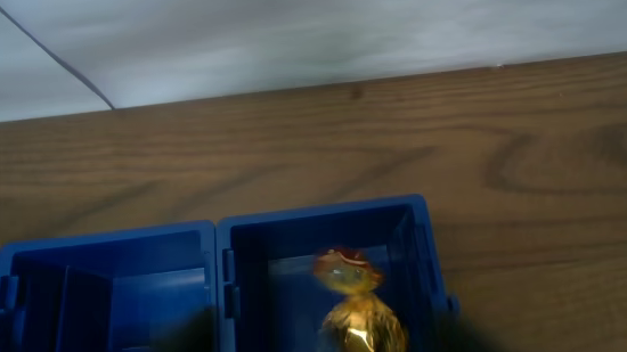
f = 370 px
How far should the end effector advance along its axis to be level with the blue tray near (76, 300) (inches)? roughly 3.0 inches
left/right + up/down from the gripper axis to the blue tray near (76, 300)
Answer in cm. 14.1 centimetres to the left and 7.6 centimetres down
